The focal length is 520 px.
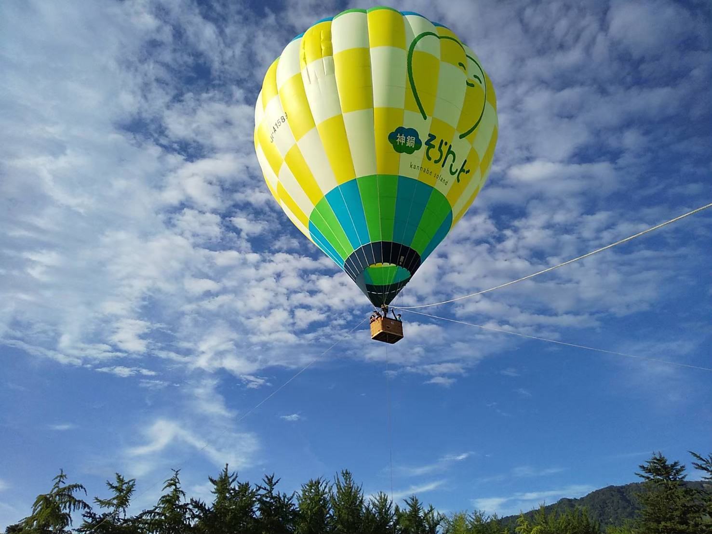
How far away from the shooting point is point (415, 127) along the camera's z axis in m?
16.1

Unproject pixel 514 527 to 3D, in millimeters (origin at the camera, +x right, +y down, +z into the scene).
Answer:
(10701, 17666, 35188)

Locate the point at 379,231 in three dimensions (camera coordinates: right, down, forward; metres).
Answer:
(0.74, -1.11, 16.28)

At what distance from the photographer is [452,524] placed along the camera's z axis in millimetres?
30984

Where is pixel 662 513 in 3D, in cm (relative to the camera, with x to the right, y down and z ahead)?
(1822, 1471, 3095)

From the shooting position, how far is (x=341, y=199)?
54.4 feet

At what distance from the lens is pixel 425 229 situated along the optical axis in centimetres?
1688

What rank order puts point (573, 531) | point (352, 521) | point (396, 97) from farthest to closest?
point (573, 531), point (352, 521), point (396, 97)

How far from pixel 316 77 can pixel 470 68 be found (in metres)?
5.24

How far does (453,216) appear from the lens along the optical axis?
18031mm

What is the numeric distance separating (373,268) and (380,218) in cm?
158

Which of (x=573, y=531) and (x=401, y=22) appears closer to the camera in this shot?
(x=401, y=22)

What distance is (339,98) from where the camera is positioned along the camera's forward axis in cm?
1630

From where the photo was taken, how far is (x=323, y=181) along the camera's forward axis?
16781mm

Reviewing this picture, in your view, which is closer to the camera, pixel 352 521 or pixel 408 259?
pixel 408 259

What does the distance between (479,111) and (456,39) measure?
267cm

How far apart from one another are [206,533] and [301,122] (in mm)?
17031

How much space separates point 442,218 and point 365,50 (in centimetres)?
590

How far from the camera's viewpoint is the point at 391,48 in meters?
16.3

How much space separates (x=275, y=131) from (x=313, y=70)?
7.78 ft

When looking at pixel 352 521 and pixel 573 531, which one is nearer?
pixel 352 521

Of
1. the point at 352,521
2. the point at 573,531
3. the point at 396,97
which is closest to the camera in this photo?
the point at 396,97

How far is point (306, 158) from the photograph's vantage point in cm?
1688
